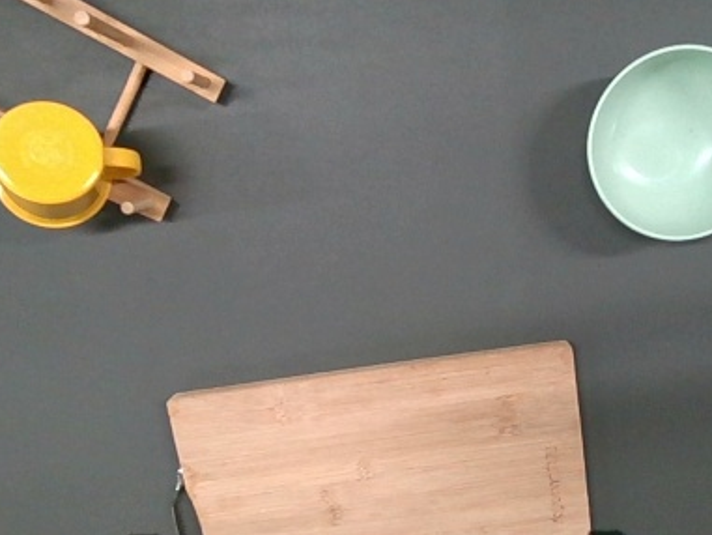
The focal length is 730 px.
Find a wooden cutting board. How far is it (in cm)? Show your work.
Location: (395, 498)
Edges: (202, 524), (584, 473)
Size in pixels = sqrt((584 - 202)^2 + (524 - 473)^2) = 385 px
Actual size ≈ 32.5 cm
Depth = focal length * actual size / size in pixels = 730 * 32.5 / 385 = 61.6 cm
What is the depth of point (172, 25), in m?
0.54
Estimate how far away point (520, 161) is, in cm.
56.6
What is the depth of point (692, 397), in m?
0.60
